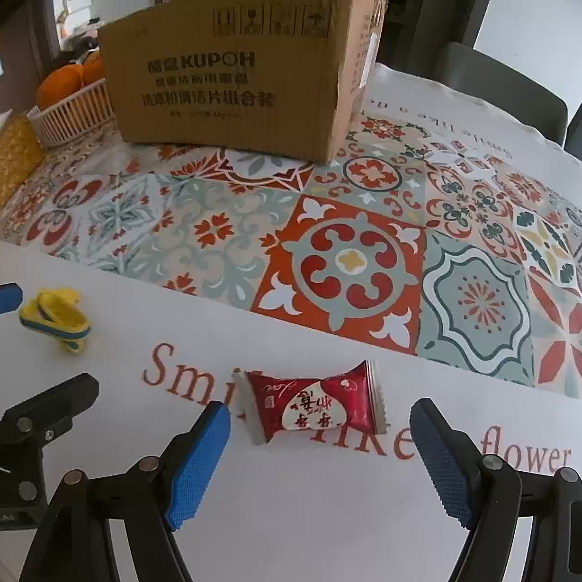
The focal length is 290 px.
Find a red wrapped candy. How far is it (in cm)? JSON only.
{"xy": [315, 403], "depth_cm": 11.9}
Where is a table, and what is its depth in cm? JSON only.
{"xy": [275, 327], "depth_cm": 15.2}
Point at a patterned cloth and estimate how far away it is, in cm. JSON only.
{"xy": [353, 265], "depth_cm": 17.3}
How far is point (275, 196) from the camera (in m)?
0.192
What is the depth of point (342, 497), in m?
0.120
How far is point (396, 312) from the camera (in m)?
0.163
